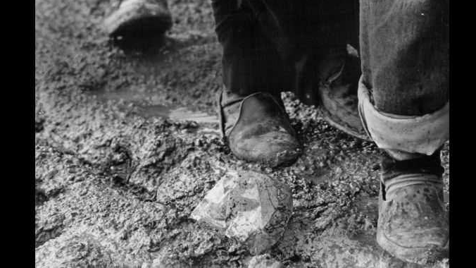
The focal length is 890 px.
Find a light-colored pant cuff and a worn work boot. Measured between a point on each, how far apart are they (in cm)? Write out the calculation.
Light-colored pant cuff: pixel (403, 127), depth ≈ 130.2 cm
Worn work boot: pixel (412, 210), depth ≈ 137.0 cm
Gap in the image plane ≈ 13.2 cm
Depth gap = 137.0 − 130.2 = 6.8 cm
Distance = √(gap in the image plane² + depth gap²) = √(13.2² + 6.8²) = 14.8 cm
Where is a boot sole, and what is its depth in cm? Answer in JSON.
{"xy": [412, 252], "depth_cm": 134.0}
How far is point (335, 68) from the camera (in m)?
1.80
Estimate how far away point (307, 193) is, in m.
1.58
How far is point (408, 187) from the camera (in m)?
1.38
